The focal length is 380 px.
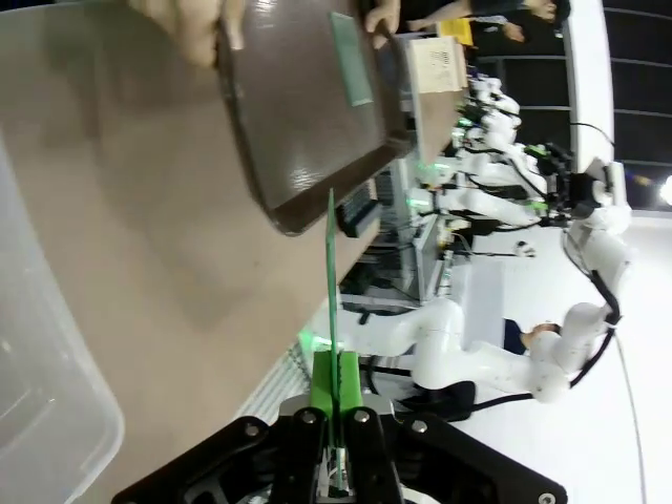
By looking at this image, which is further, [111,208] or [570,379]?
[570,379]

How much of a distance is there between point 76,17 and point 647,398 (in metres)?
3.730

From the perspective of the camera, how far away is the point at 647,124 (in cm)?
385.1

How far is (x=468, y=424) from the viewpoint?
266.2cm

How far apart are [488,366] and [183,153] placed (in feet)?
2.796

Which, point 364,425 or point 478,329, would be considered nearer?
point 364,425

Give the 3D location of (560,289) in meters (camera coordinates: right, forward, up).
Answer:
(2.436, 3.639, -0.356)

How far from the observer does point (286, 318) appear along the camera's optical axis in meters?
0.675

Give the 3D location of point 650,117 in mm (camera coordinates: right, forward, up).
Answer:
(4460, 3778, 1986)

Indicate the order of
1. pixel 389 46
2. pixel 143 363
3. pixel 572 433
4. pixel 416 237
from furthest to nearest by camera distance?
pixel 572 433 → pixel 416 237 → pixel 389 46 → pixel 143 363

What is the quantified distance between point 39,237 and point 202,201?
23.4cm

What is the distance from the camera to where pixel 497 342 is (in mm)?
1907

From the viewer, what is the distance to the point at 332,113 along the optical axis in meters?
0.417

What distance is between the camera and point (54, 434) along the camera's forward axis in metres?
0.275

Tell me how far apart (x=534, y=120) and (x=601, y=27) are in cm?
181.6

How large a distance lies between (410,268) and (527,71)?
170.63 inches

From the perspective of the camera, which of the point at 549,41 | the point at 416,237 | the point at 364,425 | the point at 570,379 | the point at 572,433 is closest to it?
the point at 364,425

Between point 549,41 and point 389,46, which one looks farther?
point 549,41

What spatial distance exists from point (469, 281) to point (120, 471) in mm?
2213

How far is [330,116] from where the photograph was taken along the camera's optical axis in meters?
0.414

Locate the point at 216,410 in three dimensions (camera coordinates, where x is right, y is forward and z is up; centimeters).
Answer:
(-17.7, 51.0, -22.6)

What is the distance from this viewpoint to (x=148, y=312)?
0.403 m

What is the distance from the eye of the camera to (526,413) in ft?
8.449
